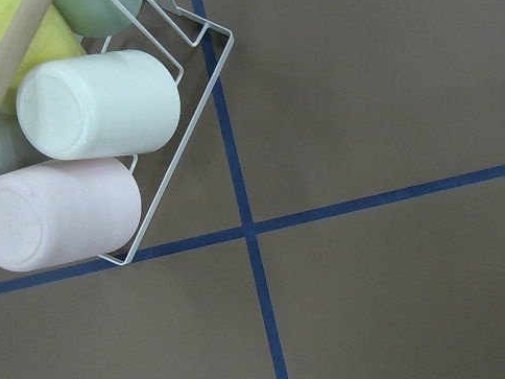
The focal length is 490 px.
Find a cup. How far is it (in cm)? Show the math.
Location: (109, 103)
Edge pixels: (17, 113), (178, 97)
Size in the image = √((178 − 17)² + (113 − 97)²) = 162 px
Actual size ≈ 10.2 cm
Depth = focal length × actual size / size in the image = 490 × 10.2 / 162 = 30.9 cm
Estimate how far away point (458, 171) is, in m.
0.43
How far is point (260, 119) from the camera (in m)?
0.44
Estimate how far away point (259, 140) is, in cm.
43.5
